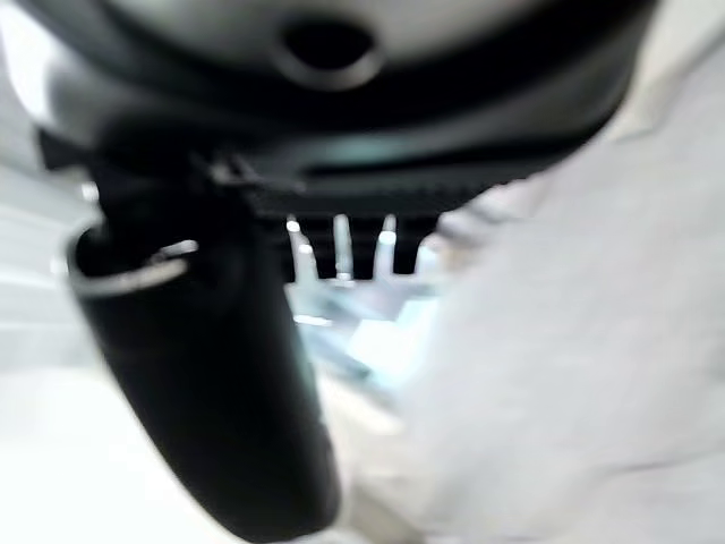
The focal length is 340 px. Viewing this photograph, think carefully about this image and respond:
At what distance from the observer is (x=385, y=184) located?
0.06 m

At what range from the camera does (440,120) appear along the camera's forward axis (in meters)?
0.05

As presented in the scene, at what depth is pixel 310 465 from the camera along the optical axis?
7.3 centimetres

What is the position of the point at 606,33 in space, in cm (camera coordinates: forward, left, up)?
(4.2, -3.1, 3.1)

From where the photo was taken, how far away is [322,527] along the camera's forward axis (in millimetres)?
81

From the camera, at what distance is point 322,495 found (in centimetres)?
7.7

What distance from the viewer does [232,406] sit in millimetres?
59

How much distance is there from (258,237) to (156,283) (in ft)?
0.05

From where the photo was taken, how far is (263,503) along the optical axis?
7.0cm

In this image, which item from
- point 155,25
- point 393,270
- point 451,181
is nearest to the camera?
point 155,25

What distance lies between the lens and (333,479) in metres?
0.08

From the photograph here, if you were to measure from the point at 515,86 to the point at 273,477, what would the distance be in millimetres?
79

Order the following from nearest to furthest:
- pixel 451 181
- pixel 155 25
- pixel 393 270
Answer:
pixel 155 25
pixel 451 181
pixel 393 270

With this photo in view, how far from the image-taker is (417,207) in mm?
72

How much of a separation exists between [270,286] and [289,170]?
1.9 cm

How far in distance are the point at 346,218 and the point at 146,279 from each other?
2.03 inches

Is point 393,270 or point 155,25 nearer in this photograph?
point 155,25

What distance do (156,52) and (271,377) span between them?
0.05 metres

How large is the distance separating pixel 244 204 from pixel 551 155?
0.171ft

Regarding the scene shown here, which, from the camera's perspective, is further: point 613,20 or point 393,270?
point 393,270

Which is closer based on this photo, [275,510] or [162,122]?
[162,122]

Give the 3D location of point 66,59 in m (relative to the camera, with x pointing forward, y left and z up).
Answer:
(0.041, 0.036, 0.027)

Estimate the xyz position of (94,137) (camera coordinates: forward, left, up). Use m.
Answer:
(0.048, 0.038, 0.021)
